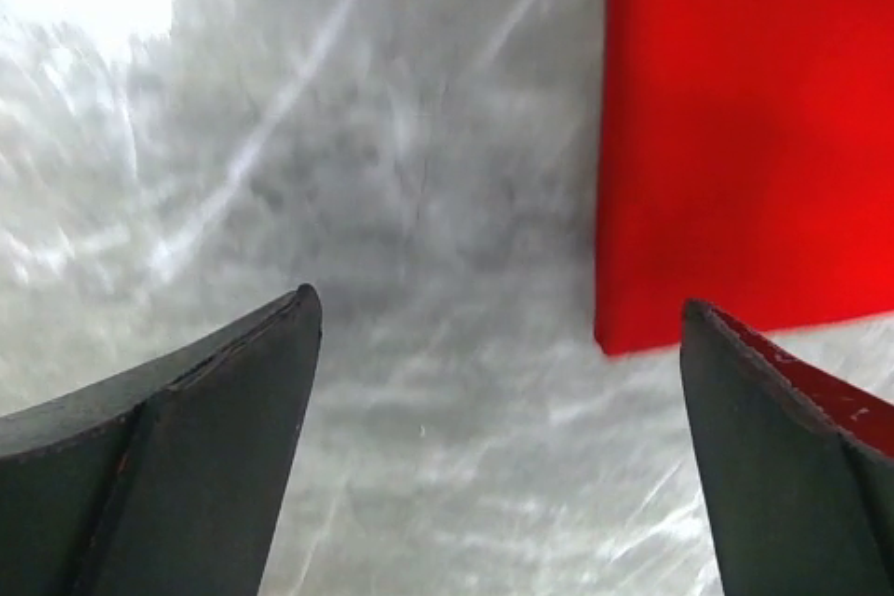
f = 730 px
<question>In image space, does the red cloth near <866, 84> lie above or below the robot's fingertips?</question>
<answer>Above.</answer>
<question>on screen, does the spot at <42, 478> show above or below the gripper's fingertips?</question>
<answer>Below.</answer>
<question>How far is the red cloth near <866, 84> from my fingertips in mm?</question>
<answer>107 mm.</answer>
